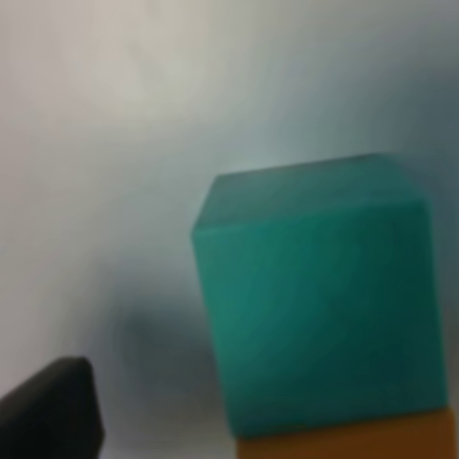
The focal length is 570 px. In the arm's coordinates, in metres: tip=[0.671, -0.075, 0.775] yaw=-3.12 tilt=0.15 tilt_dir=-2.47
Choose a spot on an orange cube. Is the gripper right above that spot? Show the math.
Orange cube: at (349, 442)
Spot straight below the gripper: (326, 381)
Offset right in the image ≈ 0.003 m
Offset up in the image ≈ -0.006 m
Image right, in the arm's axes = (cos(yaw), sin(yaw)) = (cos(-3.12), sin(-3.12)) = (-1.000, -0.022)
Image up, in the arm's axes = (-sin(yaw), cos(yaw)) = (0.022, -1.000)
Move = offset right × image right + offset up × image up = 0.003 × (-1.000, -0.022) + (-0.006) × (0.022, -1.000) = (-0.003, 0.006) m
New position = tip + move = (0.671, -0.075) + (-0.003, 0.006) = (0.668, -0.069) m
Length of the move = √((-0.003)² + 0.006²) = 0.007 m
Lined up (within 0.02 m)? 0.007 < 0.02, so yes
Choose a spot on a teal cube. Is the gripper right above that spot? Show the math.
Teal cube: at (320, 296)
Spot straight below the gripper: (326, 381)
Offset right in the image ≈ -0.003 m
Offset up in the image ≈ 0.022 m
Image right, in the arm's axes = (cos(yaw), sin(yaw)) = (cos(-3.12), sin(-3.12)) = (-1.000, -0.022)
Image up, in the arm's axes = (-sin(yaw), cos(yaw)) = (0.022, -1.000)
Move = offset right × image right + offset up × image up = -0.003 × (-1.000, -0.022) + 0.022 × (0.022, -1.000) = (0.003, -0.022) m
New position = tip + move = (0.671, -0.075) + (0.003, -0.022) = (0.674, -0.097) m
Length of the move = √(0.003² + (-0.022)²) = 0.022 m
Lined up (within 0.02 m)? 0.022 ≥ 0.02, so no
